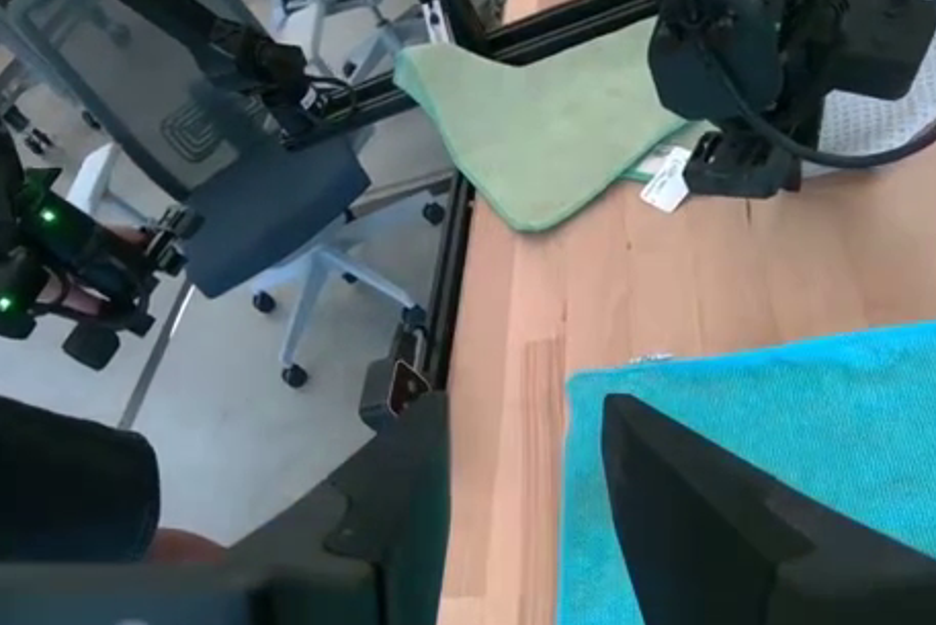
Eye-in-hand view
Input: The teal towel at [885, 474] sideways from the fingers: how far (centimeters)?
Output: Close to 20.1 cm right.
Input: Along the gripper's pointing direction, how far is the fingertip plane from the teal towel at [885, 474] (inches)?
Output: 7.5 in or so.
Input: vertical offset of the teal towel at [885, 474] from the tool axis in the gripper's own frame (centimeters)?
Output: Go 14.3 cm down.
